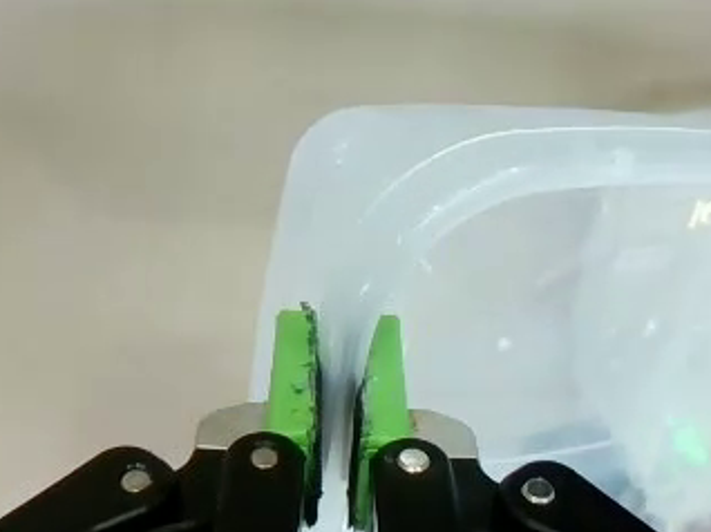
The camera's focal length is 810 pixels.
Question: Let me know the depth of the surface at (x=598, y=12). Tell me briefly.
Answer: That's 38.6 cm.

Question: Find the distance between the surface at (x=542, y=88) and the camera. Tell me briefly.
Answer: The camera is 39.2 cm from the surface at (x=542, y=88).

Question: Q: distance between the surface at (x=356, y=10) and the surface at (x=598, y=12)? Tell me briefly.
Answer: Roughly 13.5 cm in a straight line.

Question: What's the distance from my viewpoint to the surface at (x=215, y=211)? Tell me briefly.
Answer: It's about 35.2 cm away.

